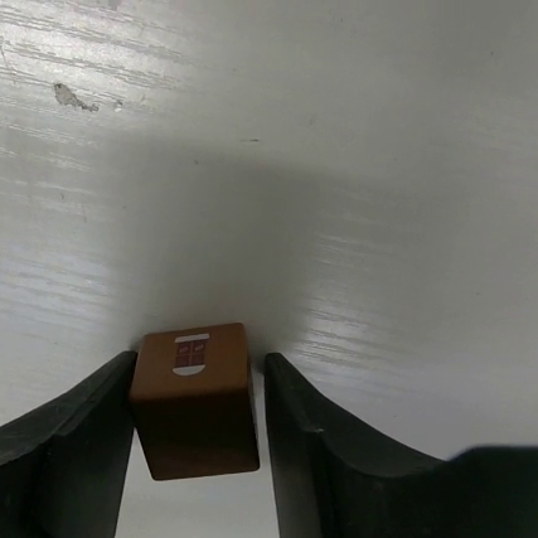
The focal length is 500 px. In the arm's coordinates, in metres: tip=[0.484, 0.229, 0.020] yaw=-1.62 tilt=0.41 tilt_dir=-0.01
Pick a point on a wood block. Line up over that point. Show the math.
Wood block: pixel (192, 383)
Going straight down, the gripper lands at: (199, 362)
Gap right in the image ≈ 0.000 m
Gap up in the image ≈ 0.009 m (measured parallel to the ground, though from here the point appears below the landing spot)
Image right, in the arm's axes = (cos(yaw), sin(yaw)) = (cos(-1.62), sin(-1.62)) = (-0.049, -0.999)
Image up, in the arm's axes = (-sin(yaw), cos(yaw)) = (0.999, -0.049)
Move = gap right × image right + gap up × image up = 0.000 × (-0.049, -0.999) + 0.009 × (0.999, -0.049) = (0.009, 0.000) m
New position = tip + move = (0.484, 0.229) + (0.009, 0.000) = (0.493, 0.229) m
Length of the move = √(0.009² + 0.000²) = 0.009 m
Lined up already (within 0.02 m)? 0.009 < 0.02, so yes
